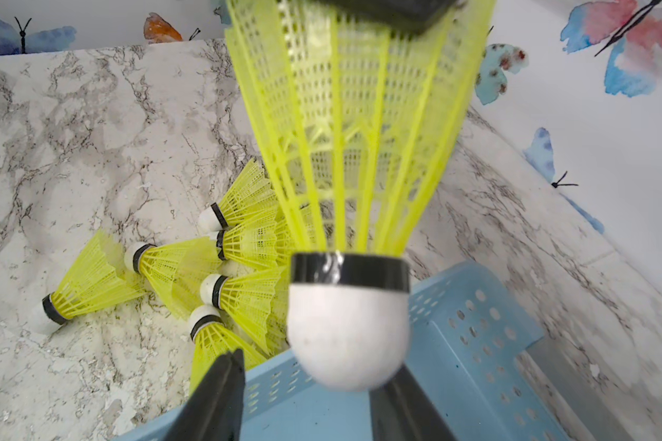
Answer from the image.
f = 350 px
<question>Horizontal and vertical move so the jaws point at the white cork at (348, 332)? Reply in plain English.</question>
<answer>1 centimeter right and 3 centimeters up to line up with the white cork at (348, 332).</answer>
